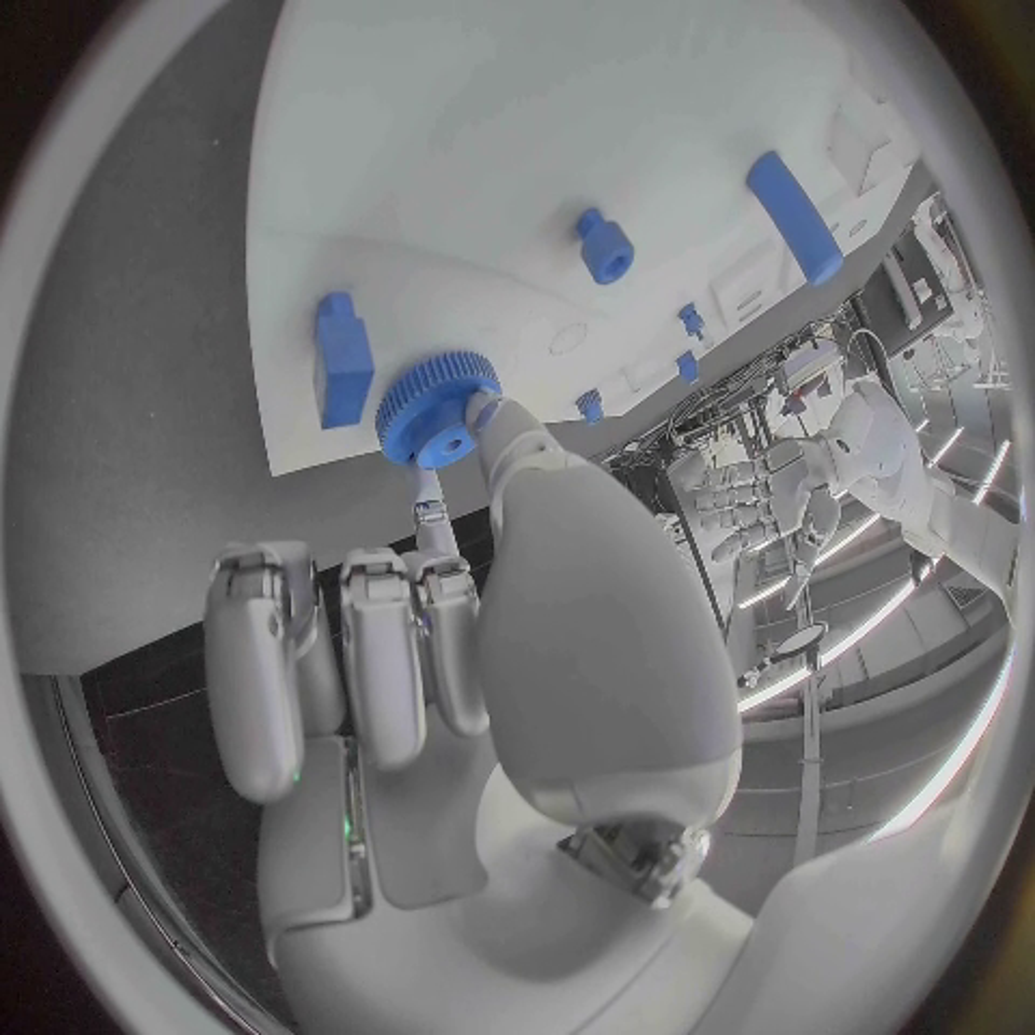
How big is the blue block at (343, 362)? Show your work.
True size ≈ 3.2 cm
Edge pixels: (340, 291), (347, 425)
Size in pixels = √((347 - 340)² + (425 - 291)²) = 134 px
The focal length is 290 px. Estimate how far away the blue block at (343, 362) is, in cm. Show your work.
Depth = focal length × true size / size in pixels = 290 × 3.2 / 134 = 6.9 cm
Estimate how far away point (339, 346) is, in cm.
6.3
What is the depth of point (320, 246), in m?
0.051
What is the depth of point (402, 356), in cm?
10.6
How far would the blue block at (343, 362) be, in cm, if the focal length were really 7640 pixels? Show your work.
Depth = focal length × true size / size in pixels = 7640 × 3.2 / 134 = 182.4 cm
